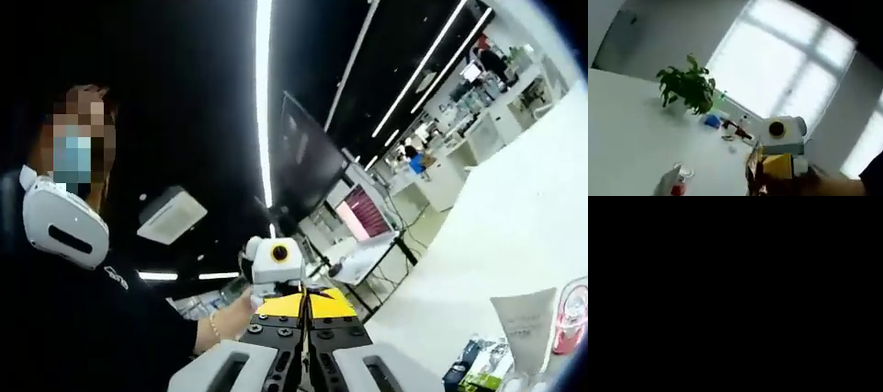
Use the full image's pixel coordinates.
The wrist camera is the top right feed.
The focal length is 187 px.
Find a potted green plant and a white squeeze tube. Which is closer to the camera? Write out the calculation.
Potted green plant: at (686, 86), depth ≈ 102.9 cm
White squeeze tube: at (661, 193), depth ≈ 24.6 cm
Comparison: 24.6 < 102.9
Answer: white squeeze tube
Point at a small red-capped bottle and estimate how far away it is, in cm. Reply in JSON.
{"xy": [677, 187], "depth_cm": 30.8}
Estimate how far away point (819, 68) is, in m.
2.327
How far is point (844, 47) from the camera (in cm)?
220.8
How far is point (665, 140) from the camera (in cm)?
74.7
